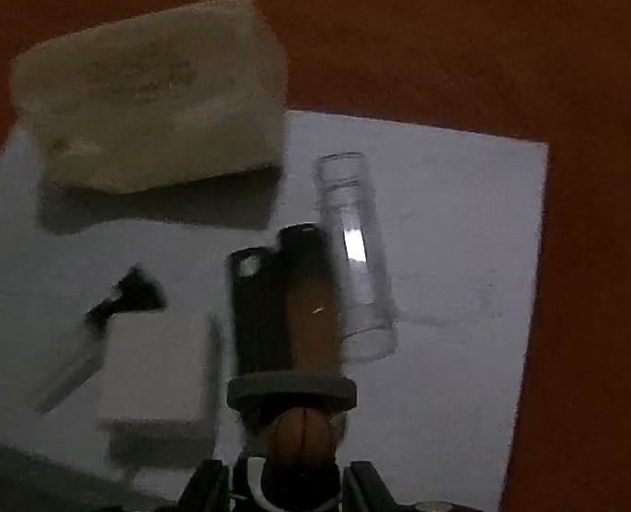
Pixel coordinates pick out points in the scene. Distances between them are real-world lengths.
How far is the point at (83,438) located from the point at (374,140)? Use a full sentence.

The estimated distance from the point at (374,140) to the point at (83,438) is 23.1 centimetres.

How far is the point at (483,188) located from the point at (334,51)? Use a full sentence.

The estimated distance from the point at (334,51) to the point at (483,188) is 17.1 centimetres.

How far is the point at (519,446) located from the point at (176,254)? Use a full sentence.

The estimated distance from the point at (176,254) to the point at (519,446) is 21.1 centimetres.

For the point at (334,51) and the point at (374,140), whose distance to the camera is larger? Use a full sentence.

As for the point at (334,51) and the point at (374,140), the farther away is the point at (334,51).

